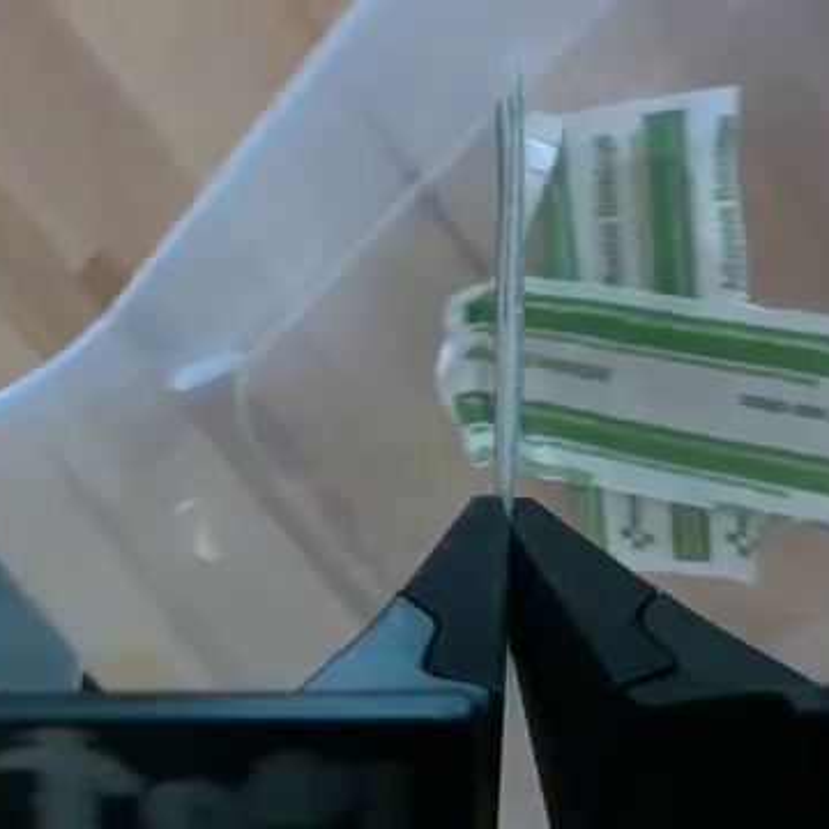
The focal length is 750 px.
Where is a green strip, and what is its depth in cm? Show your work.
Location: (673, 254)
Edge pixels: (665, 111), (674, 293)
Size in the image = √((674 - 665)² + (293 - 111)²) = 182 px
True size ≈ 3.0 cm
Distance from the camera = focal length · true size / size in the image = 750 · 3.0 / 182 = 12.4 cm
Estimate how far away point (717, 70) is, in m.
0.124
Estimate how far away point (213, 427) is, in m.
0.185
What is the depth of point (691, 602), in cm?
15.5
